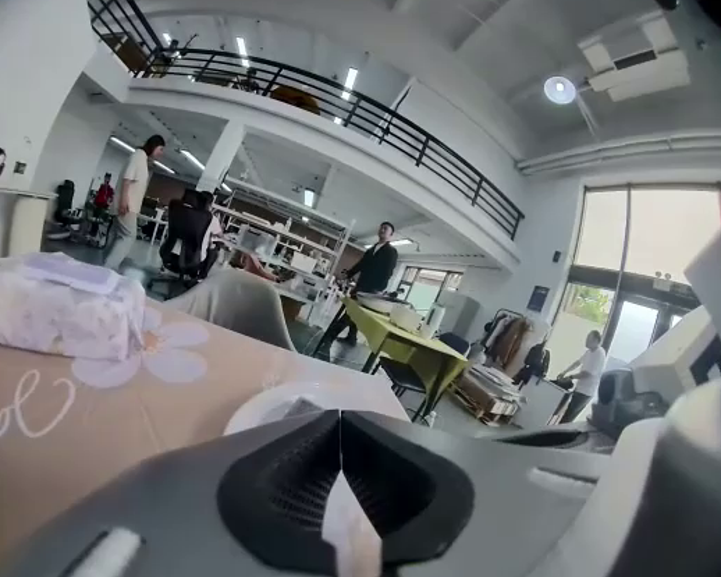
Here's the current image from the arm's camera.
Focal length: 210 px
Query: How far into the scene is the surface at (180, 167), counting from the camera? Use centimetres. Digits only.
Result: 339.2
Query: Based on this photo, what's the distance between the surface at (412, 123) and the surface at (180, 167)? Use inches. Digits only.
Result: 187.6
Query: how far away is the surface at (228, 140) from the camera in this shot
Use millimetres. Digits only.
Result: 2156
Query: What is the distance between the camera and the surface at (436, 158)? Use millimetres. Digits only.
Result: 3226
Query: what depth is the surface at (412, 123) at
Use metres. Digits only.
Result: 2.946
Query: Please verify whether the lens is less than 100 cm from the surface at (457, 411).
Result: No.
